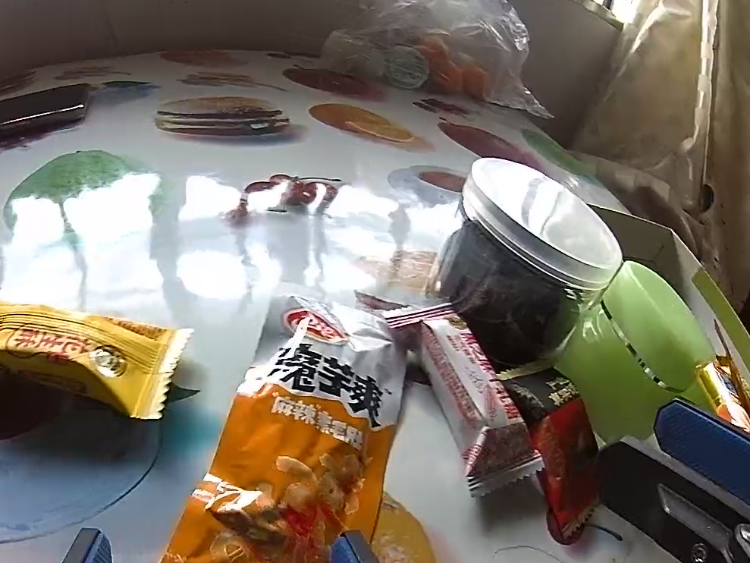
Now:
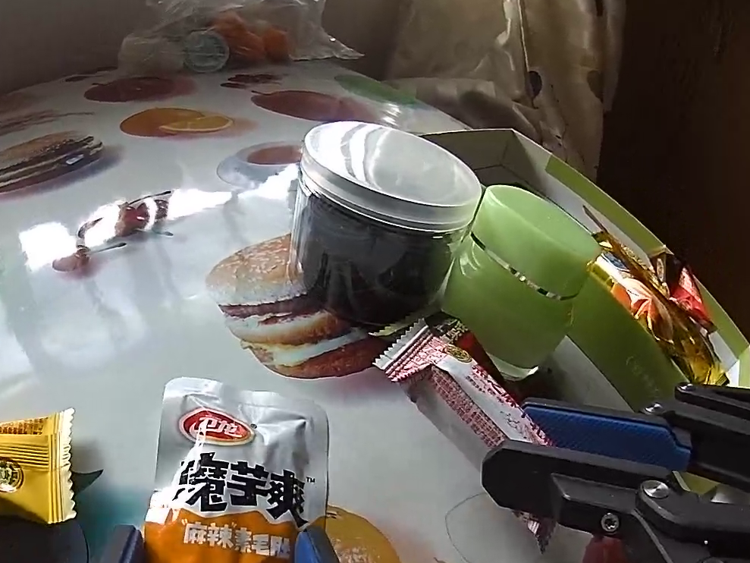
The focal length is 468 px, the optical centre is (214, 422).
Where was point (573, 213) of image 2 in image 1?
[704, 325]
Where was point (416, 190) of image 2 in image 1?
[562, 239]
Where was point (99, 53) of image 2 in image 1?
[305, 39]
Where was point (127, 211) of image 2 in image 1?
[296, 184]
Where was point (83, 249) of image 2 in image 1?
[245, 203]
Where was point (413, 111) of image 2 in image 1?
[588, 187]
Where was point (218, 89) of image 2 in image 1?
[409, 106]
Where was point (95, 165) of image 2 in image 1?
[277, 137]
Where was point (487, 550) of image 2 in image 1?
out of view
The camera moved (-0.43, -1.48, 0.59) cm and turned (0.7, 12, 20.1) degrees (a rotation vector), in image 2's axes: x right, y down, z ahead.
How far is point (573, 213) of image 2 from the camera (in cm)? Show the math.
In image 1: (704, 325)
Lens distortion: too large to triangulate
Depth by eye: about 24.1 cm
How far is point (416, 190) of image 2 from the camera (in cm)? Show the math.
In image 1: (562, 239)
Lens distortion: too large to triangulate
Depth by eye: about 13.1 cm
